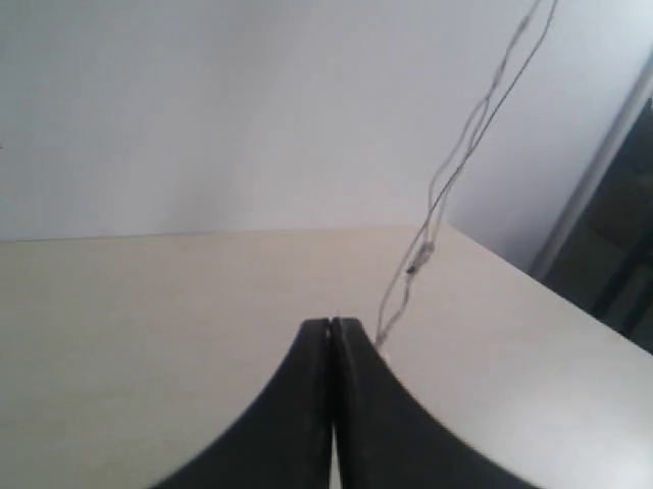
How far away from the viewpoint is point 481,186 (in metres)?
1.150

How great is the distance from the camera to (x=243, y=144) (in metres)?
0.725

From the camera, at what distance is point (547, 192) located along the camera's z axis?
134.6 cm

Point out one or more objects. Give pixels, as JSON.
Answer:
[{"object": "cable", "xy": [448, 183]}]

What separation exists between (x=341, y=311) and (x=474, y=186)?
58.5cm

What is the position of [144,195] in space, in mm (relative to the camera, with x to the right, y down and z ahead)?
(-242, -36, 677)

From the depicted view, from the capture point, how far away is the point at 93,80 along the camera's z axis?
1.865 feet

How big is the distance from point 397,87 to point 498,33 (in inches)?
9.42

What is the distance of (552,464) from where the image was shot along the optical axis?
0.537 m

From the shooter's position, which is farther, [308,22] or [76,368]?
[308,22]

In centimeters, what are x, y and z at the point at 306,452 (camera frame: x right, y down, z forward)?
(-0.2, 3.0, 6.6)

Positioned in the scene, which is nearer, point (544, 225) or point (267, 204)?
point (267, 204)

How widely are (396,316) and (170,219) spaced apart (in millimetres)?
351

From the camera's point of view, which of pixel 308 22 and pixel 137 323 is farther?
pixel 308 22

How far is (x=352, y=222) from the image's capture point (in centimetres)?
95.3

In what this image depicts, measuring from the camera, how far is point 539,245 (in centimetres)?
149.8

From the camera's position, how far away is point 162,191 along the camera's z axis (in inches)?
27.13

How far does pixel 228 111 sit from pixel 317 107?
150 millimetres
